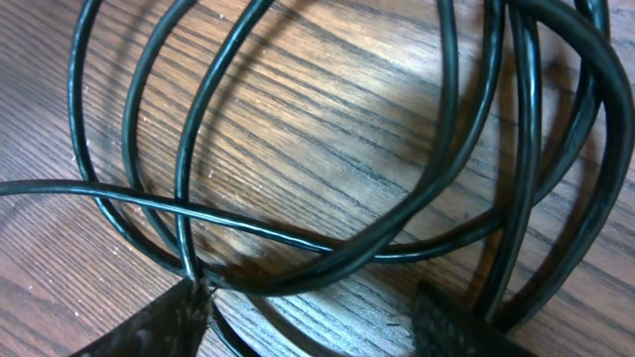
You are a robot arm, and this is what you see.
1. Estimate the camera's range to the point at [535, 56]. [centimetres] Round it. Spell it out.
eight centimetres
2. For this image, is the point at [497, 41] less than 4 centimetres away from the camera? Return a boolean.
false
3. depth from camera for the point at [254, 267]
[centimetres] Round it. Spell it out.
twelve centimetres
4. Now find how far the point at [254, 267] is from the point at [535, 56]. [centimetres] Round it. Spell it out.
ten centimetres
5. Estimate the distance from the camera to the point at [590, 69]. [centimetres] Round it. Spell it out.
eight centimetres
6. Estimate the distance from the camera to the point at [270, 103]. [centimetres] Round it. Spell it out.
eleven centimetres
7. depth from camera for the point at [485, 22]
[centimetres] Round it. Spell it out.
nine centimetres
8. How far into the scene is the point at [348, 89], counting from the camera, in centimetres? Round it. Spell it out.
ten centimetres
